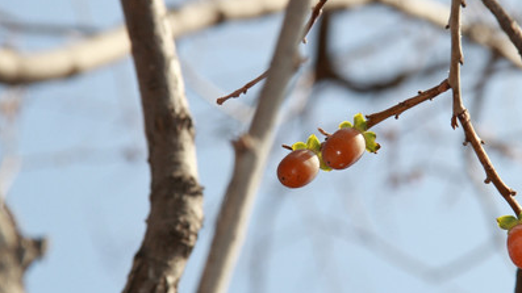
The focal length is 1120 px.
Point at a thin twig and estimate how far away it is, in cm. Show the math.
Location: (488, 163)
Edge pixels: (459, 114), (518, 216)
Span in the image = sqrt((518 - 459)**2 + (216 - 114)**2) = 118 px
Actual span ~ 5.0 cm
Distance = focal length * actual span / span in the image = 1120 * 5.0 / 118 = 47.5 cm
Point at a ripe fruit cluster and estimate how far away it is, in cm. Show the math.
Location: (326, 153)
Edge pixels: (279, 176), (371, 132)
Span in the image = sqrt((371 - 279)**2 + (176 - 132)**2) = 102 px
Actual span ~ 4.8 cm
Distance = focal length * actual span / span in the image = 1120 * 4.8 / 102 = 52.7 cm
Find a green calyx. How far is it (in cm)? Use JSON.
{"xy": [521, 221], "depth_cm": 51.1}
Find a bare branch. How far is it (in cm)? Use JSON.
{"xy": [509, 26], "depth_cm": 61.2}
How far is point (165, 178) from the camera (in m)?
0.649
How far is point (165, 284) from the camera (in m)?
0.624
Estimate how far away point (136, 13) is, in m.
0.671
